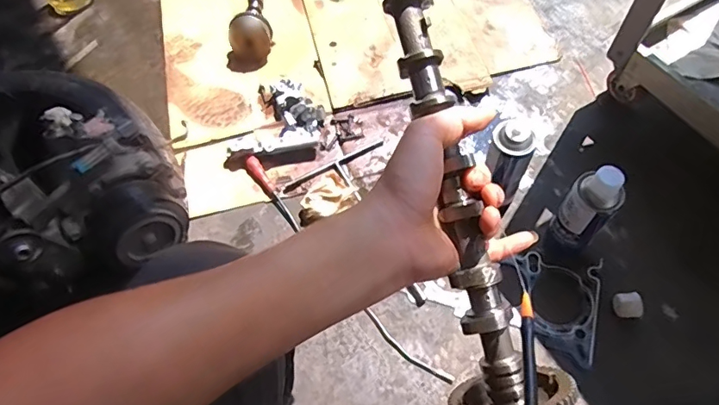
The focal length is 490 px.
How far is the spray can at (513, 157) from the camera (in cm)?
76.1
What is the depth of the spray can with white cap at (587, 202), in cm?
70.3
